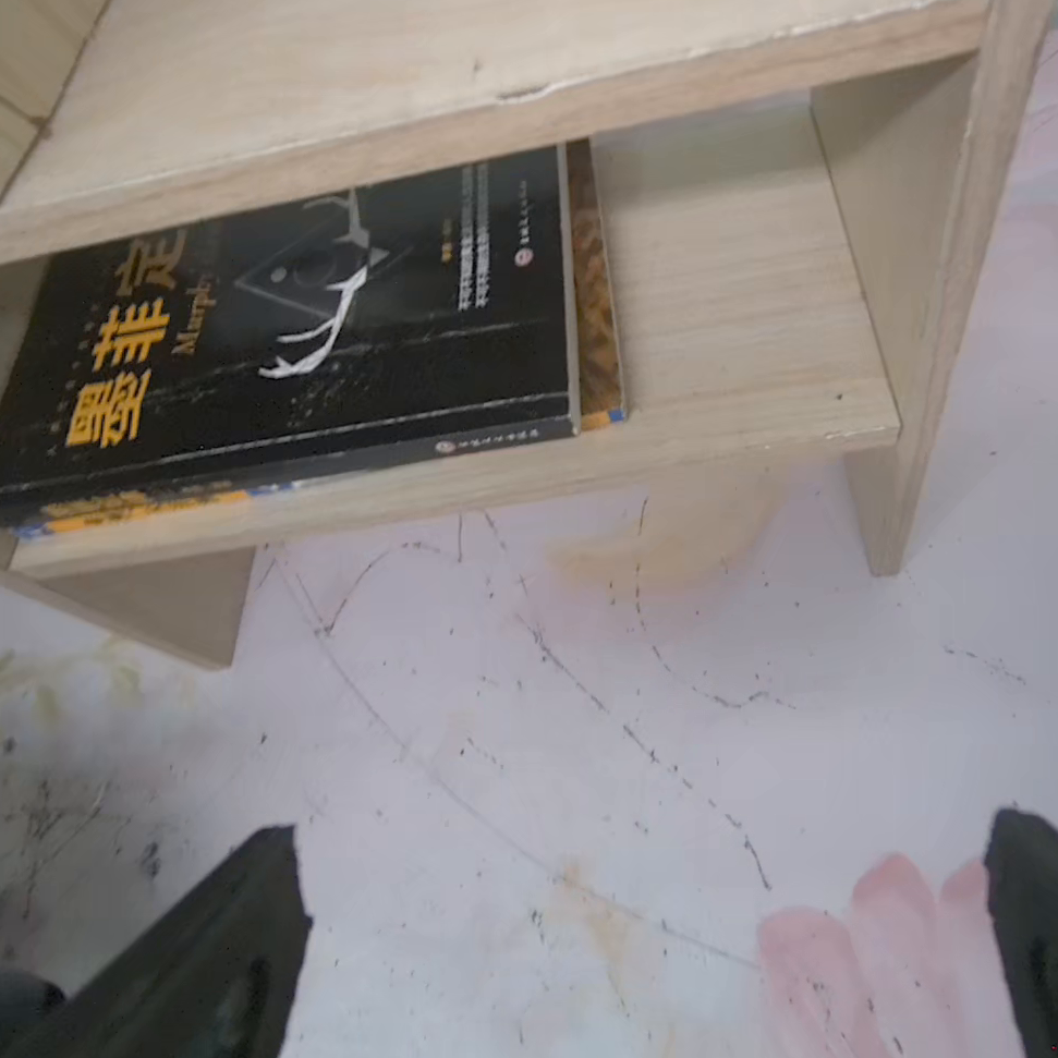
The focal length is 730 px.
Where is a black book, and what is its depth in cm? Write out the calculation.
Location: (246, 354)
Opposite edges: (3, 397), (572, 289)
Apparent size = √((572 - 3)² + (397 - 289)²) = 579 px
Real size ≈ 21.4 cm
Depth = focal length · real size / apparent size = 730 · 21.4 / 579 = 27.0 cm
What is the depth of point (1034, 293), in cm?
38.7
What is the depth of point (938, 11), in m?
0.12
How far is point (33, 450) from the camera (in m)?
0.26
